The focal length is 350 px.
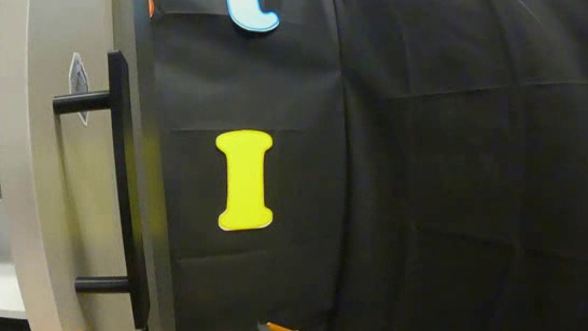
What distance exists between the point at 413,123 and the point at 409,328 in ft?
1.940

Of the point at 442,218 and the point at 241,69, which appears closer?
the point at 442,218

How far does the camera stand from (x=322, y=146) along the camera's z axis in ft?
3.289

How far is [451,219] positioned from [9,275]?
0.923 meters

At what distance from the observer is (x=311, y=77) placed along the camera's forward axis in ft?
3.318

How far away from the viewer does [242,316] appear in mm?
906

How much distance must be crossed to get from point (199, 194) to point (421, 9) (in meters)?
0.843

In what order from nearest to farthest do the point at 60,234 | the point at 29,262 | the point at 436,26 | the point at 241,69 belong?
the point at 29,262 → the point at 60,234 → the point at 436,26 → the point at 241,69

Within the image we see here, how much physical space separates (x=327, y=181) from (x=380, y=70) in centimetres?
39.1

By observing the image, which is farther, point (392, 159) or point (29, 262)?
point (392, 159)

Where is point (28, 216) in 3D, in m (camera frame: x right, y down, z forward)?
(-0.090, 0.020, 0.091)

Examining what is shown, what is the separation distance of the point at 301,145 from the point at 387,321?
24.21 inches

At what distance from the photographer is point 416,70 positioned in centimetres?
85.3

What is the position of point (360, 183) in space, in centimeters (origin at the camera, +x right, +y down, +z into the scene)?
(19.8, 5.7, 100.2)

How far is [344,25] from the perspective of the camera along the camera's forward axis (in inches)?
40.75

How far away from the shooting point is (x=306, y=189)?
3.202 ft

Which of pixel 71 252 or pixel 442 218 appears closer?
pixel 71 252

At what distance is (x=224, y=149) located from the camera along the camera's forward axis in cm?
89.8

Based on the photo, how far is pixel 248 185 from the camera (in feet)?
3.001

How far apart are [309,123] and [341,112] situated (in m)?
0.118

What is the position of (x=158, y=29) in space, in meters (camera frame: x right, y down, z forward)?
(-0.358, -0.456, 0.874)

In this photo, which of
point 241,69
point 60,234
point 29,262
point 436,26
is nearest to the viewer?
point 29,262

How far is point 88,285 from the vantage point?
12.7cm
